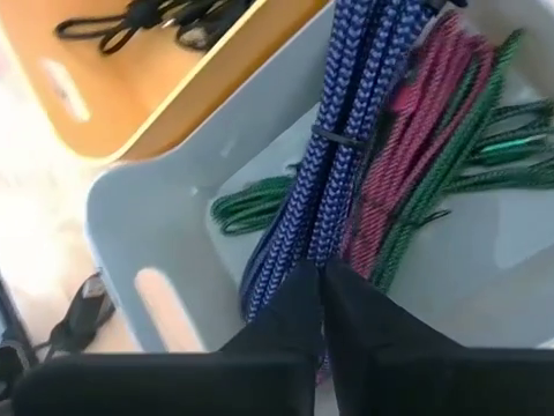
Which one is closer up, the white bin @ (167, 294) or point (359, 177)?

Point (359, 177)

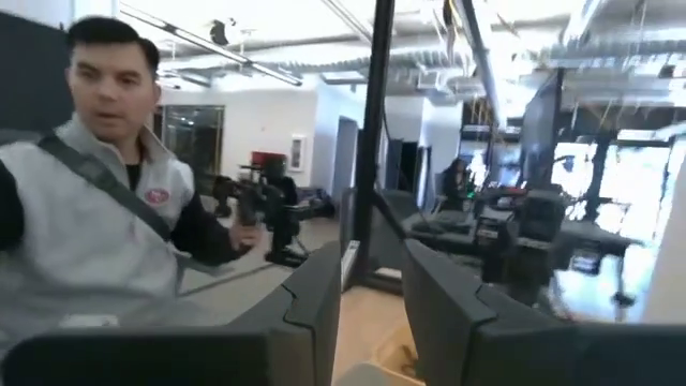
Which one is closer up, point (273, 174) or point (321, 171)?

Point (273, 174)

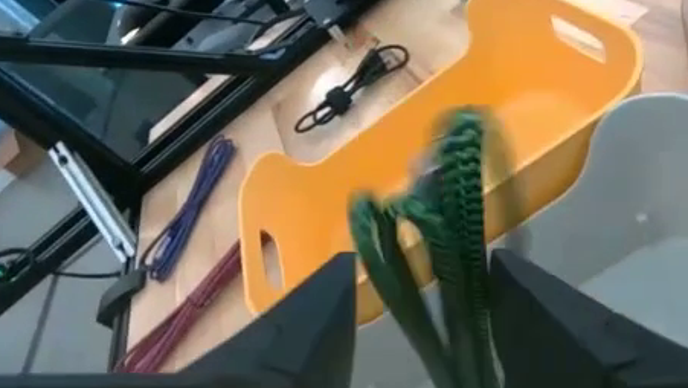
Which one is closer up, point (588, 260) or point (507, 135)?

Point (588, 260)

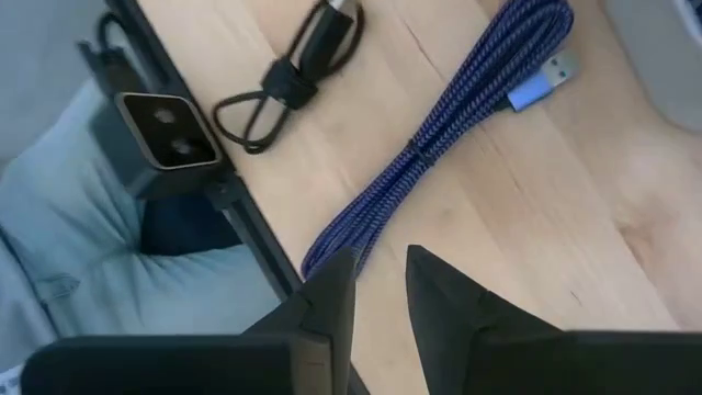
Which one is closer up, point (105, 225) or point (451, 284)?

Point (451, 284)

